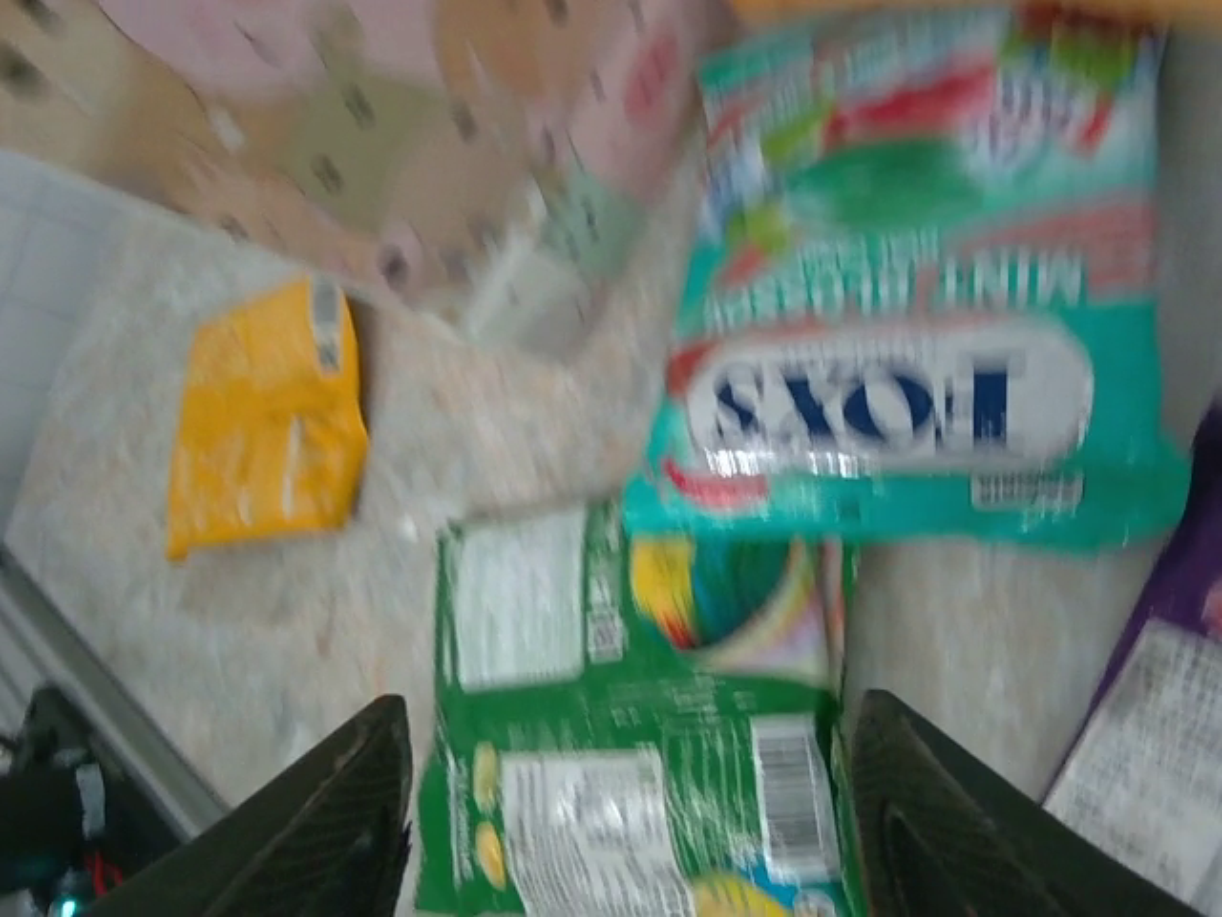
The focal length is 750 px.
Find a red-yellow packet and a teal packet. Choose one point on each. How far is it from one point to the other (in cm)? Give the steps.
Red-yellow packet: pixel (273, 440), depth ~ 34.9 cm
Teal packet: pixel (913, 352), depth ~ 17.7 cm
Gap in the image plane ~ 23.2 cm
Depth gap = 34.9 - 17.7 = 17.2 cm
Total distance = sqrt(gap in the image plane**2 + depth gap**2) = sqrt(23.2**2 + 17.2**2) = 28.9 cm
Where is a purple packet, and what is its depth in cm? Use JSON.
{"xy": [1135, 788], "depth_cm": 15.1}
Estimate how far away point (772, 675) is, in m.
0.19
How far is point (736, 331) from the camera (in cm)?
20.6
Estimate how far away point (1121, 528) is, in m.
0.16
